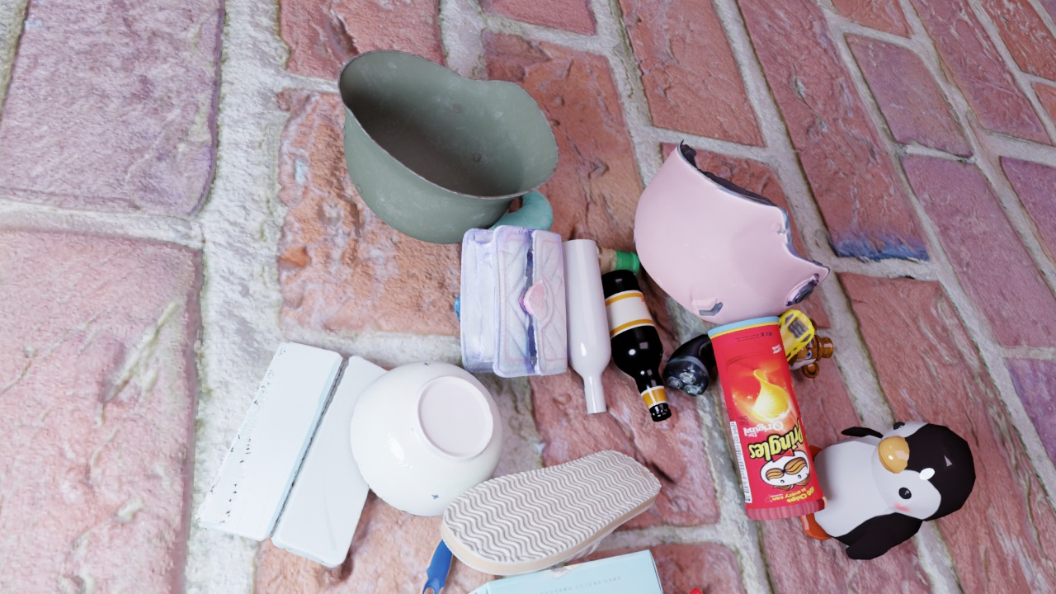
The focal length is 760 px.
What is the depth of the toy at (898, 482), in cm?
84.5
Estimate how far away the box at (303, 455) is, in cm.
70.8
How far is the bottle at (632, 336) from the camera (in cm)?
88.8
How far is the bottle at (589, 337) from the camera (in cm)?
86.6
